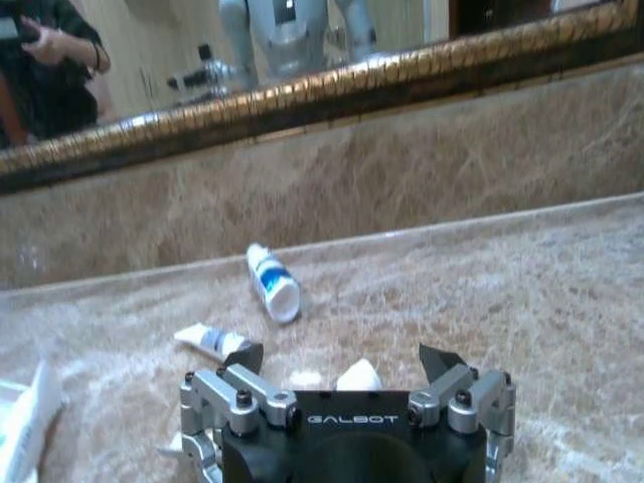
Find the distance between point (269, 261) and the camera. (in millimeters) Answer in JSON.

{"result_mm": 384}

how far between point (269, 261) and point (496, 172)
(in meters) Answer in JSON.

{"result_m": 0.308}

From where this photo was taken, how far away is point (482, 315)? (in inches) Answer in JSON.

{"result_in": 12.0}

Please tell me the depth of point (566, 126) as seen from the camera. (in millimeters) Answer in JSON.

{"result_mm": 407}

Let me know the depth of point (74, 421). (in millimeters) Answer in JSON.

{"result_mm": 298}

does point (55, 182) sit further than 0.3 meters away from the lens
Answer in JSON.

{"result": true}

